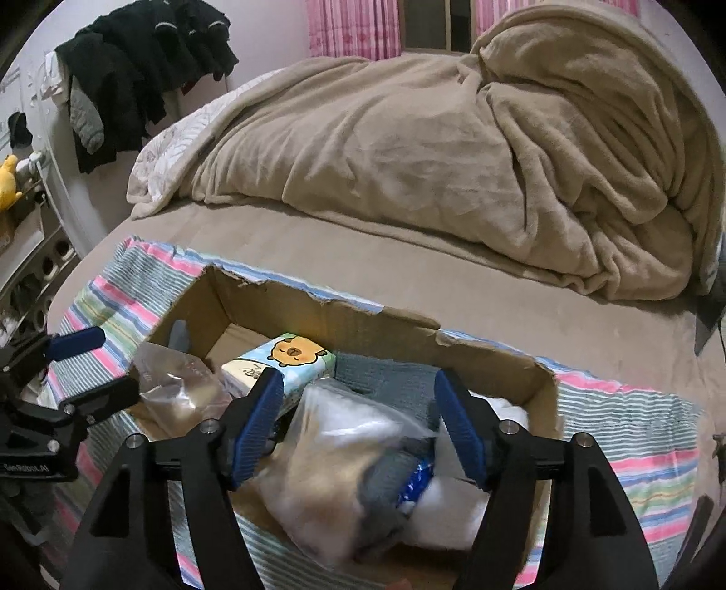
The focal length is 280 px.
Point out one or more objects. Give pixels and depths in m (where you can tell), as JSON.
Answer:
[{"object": "tissue pack", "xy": [282, 368]}, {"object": "cardboard box", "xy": [494, 358], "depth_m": 0.139}]

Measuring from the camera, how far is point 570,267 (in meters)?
0.27

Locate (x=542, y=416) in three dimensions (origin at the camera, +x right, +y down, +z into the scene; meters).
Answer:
(0.103, 0.067, 0.121)

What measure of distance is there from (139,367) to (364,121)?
13.91 inches

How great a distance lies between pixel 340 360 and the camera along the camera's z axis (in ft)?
0.61

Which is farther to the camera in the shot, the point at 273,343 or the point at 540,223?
the point at 540,223

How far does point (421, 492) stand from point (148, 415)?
167 millimetres

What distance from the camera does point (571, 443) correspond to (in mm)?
61

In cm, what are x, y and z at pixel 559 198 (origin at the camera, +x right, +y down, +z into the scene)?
(23.1, -11.4, 24.6)

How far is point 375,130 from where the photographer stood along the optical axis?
304mm

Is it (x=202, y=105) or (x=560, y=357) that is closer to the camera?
(x=560, y=357)

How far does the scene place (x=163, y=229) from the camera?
1.408ft

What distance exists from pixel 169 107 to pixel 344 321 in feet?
5.74

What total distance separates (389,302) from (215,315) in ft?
0.56

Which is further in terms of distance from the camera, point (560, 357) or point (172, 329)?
point (560, 357)

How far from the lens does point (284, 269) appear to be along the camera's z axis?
12.92 inches

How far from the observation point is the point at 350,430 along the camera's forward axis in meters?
0.13

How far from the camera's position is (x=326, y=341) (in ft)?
0.63
